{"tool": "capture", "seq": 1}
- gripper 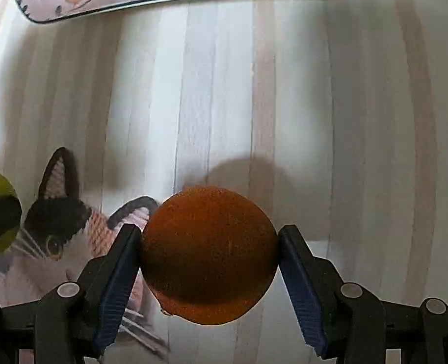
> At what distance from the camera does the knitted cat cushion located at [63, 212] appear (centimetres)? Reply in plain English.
It's 16.8 cm away.
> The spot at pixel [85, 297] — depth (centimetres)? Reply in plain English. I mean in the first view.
That's 7.1 cm.
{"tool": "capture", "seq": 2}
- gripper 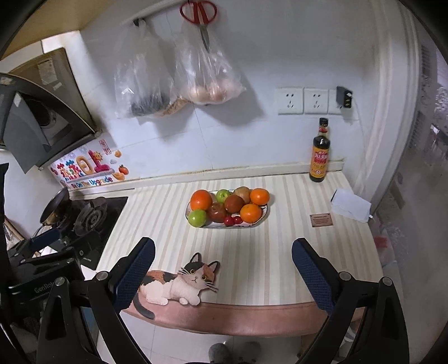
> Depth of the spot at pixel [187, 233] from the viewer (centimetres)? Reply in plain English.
Around 56.1 cm.
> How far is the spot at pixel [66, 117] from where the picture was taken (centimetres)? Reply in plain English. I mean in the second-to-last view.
Estimated at 16.9 cm.
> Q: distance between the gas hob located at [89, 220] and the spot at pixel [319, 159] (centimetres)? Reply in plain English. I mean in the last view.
I'd say 105.7 cm.
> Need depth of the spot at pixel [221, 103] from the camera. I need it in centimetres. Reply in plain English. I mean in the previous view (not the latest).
Approximately 14.9 cm.
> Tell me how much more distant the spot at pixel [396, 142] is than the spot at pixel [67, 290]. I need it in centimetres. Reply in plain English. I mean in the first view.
About 6.1 cm further away.
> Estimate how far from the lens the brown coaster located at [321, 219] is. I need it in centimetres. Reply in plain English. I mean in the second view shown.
It's 48.7 cm away.
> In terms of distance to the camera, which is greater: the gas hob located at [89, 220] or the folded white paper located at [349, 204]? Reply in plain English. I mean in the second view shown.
Farther: the gas hob
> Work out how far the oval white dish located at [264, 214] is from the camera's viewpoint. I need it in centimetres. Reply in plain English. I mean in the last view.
Its depth is about 52.1 cm.
